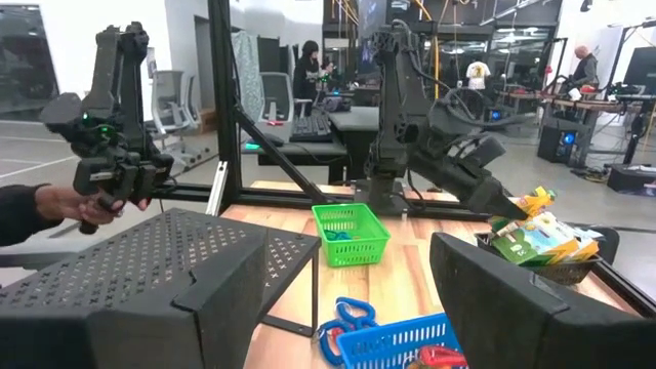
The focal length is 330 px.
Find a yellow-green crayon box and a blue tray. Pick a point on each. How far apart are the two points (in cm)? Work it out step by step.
Yellow-green crayon box: pixel (540, 244), depth ≈ 49.5 cm
Blue tray: pixel (383, 346), depth ≈ 36.0 cm
Offset in the image plane ≈ 27.4 cm
Depth offset = 49.5 − 36.0 = 13.5 cm
Straight-line distance = √(offset in the image plane² + depth offset²) = √(27.4² + 13.5²) = 30.5 cm
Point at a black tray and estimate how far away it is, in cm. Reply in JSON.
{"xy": [566, 273], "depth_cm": 51.0}
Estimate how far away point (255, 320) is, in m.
0.092
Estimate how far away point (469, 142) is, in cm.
51.6
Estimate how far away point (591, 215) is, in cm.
285.5
